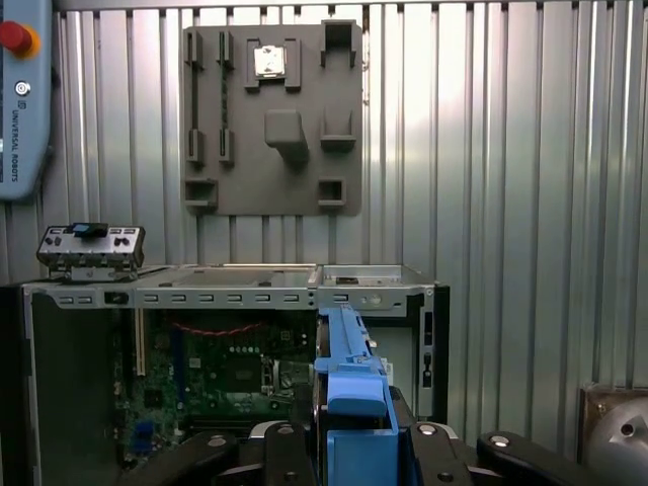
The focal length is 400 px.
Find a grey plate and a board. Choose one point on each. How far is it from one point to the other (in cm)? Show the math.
Grey plate: pixel (272, 122), depth ~ 32.6 cm
Board: pixel (223, 375), depth ~ 47.1 cm
Gap across the image ~ 26.4 cm
Depth gap = 47.1 - 32.6 = 14.5 cm
Total distance = sqrt(gap across the image**2 + depth gap**2) = sqrt(26.4**2 + 14.5**2) = 30.1 cm
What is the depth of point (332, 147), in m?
0.46
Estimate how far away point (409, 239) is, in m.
0.47
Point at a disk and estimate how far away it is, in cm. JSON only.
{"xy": [348, 381], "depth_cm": 12.8}
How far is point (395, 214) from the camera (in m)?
0.47
